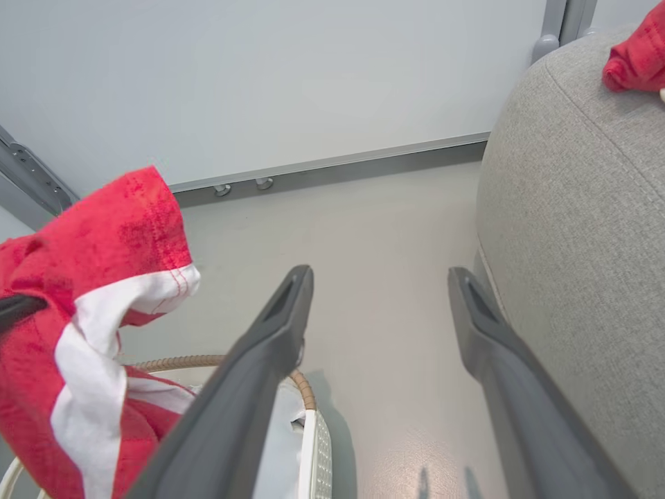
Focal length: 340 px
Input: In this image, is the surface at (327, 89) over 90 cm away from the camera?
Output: nope
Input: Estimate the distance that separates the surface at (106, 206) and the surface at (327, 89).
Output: around 46.4 cm
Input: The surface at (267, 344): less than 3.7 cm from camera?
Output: nope
